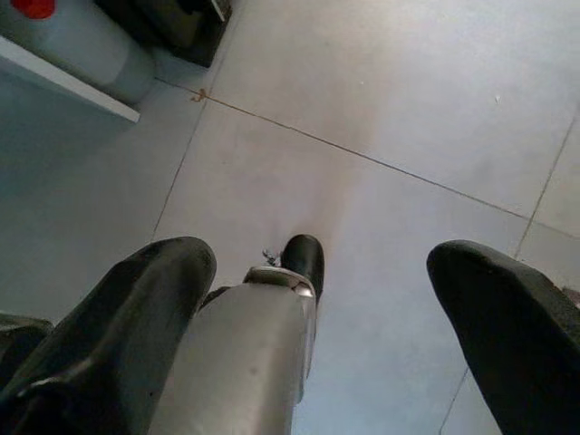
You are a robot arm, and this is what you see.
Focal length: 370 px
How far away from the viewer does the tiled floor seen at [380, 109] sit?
61.8 centimetres.
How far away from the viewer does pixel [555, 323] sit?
6.1 centimetres.
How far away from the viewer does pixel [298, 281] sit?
34.3 centimetres.
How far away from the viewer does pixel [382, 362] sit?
62.0 centimetres.
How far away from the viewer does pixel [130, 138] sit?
67.2 centimetres.
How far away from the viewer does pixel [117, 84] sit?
57.5 centimetres.
